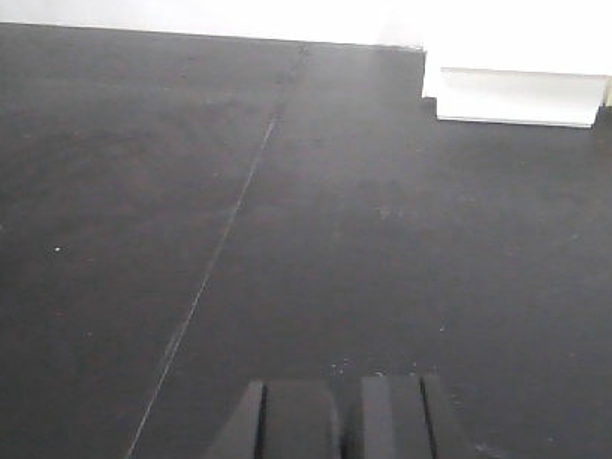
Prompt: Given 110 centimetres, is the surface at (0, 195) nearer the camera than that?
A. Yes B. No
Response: A

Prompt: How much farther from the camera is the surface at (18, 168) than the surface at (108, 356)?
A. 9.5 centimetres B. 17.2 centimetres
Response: B

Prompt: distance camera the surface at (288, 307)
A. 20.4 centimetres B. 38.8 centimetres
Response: B

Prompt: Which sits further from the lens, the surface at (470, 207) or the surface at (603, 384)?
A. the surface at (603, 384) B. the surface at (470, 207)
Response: B

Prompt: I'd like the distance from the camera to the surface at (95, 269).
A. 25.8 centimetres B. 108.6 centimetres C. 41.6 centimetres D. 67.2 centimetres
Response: C

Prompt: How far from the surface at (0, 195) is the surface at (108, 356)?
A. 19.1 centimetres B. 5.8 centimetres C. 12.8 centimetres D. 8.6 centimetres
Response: A

